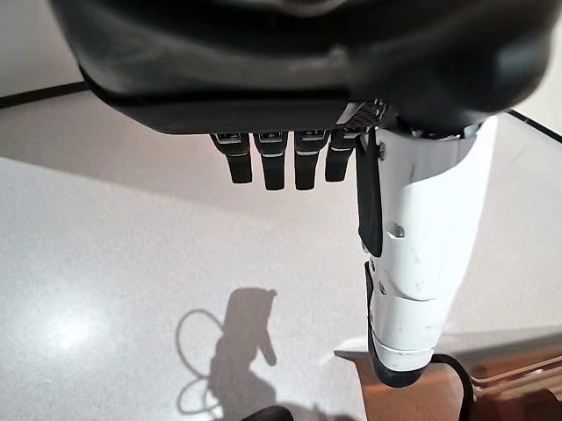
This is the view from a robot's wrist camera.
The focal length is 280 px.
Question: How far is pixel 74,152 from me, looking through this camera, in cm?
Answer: 80.9 centimetres

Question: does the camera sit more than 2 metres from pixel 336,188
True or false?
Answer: false

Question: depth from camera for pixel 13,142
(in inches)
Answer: 31.1 inches

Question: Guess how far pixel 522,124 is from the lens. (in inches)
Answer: 52.3 inches

